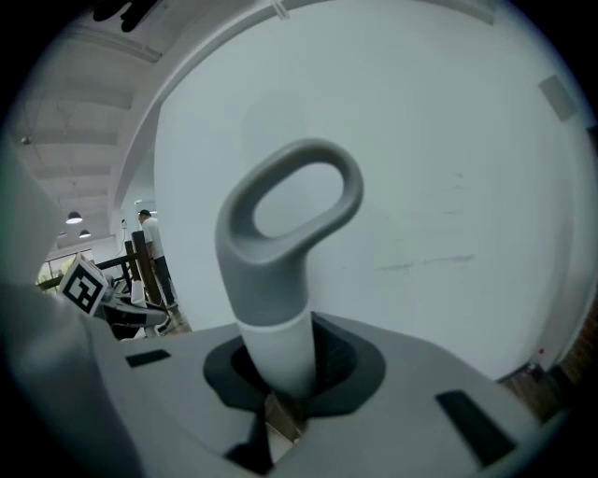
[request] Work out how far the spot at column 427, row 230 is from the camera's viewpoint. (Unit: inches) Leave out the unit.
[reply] 10.3
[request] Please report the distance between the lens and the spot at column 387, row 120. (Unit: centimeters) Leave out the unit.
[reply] 24.0
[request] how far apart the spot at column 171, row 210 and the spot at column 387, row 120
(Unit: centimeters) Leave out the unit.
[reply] 93.8
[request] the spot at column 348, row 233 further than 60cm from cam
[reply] no
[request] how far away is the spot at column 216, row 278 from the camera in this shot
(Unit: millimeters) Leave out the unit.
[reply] 523
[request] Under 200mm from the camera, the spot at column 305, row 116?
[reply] no
